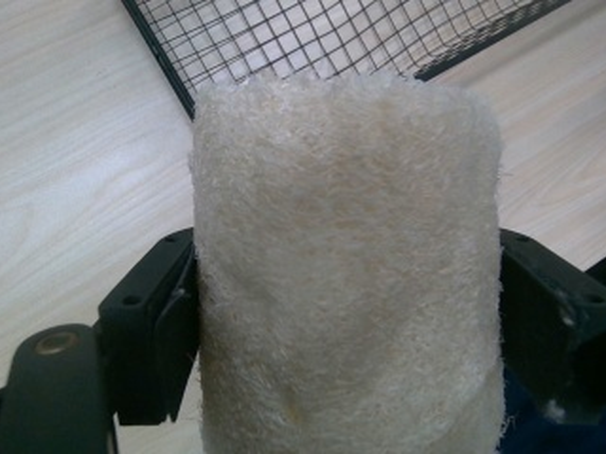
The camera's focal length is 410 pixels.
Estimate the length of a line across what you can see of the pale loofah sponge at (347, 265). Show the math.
Physical size ≈ 5.6 cm
Endpoints: (202, 266), (499, 264)
Size in the image = sqrt((499 - 202)^2 + (266 - 264)^2) = 297 px
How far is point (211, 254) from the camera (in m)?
0.075
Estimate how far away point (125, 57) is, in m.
0.250
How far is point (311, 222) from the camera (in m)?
0.067
